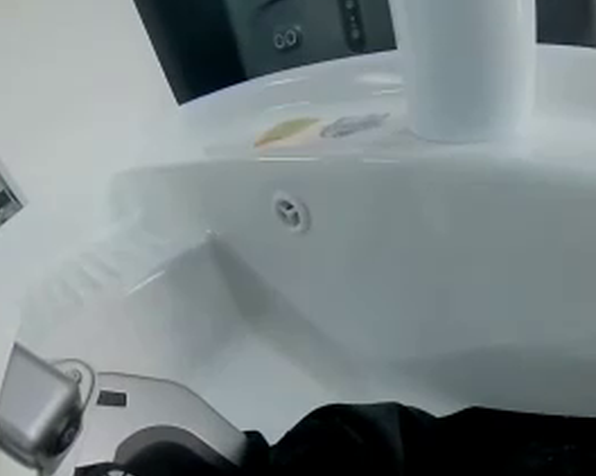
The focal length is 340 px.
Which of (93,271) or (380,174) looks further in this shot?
(93,271)

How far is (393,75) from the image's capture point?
21.2 centimetres

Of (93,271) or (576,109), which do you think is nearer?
(576,109)

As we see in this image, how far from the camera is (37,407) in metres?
0.083

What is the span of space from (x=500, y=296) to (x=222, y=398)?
0.678ft

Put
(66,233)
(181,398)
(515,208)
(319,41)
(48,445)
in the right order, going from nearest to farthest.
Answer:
(48,445), (515,208), (181,398), (66,233), (319,41)

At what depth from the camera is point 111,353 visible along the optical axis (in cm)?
22.4

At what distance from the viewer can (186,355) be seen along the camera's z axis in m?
0.254

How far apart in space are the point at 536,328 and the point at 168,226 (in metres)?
0.304

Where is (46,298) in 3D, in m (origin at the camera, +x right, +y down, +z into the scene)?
(-0.222, 0.038, 0.272)

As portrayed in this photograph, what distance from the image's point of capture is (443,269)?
146mm

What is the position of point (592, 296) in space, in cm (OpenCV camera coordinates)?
(10.8, 1.4, 9.8)

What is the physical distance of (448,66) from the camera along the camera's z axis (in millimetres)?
123

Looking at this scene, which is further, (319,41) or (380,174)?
(319,41)

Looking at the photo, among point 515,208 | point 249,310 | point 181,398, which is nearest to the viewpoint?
point 515,208

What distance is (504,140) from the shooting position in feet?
0.411

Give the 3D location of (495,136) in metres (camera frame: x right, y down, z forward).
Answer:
(0.076, -0.045, 0.127)

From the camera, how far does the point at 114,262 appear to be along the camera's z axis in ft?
0.962

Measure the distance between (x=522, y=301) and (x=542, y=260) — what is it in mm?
21

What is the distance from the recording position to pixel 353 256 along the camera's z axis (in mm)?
184

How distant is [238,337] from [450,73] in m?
0.236

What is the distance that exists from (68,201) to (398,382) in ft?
1.298

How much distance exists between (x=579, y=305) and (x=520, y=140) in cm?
6.8
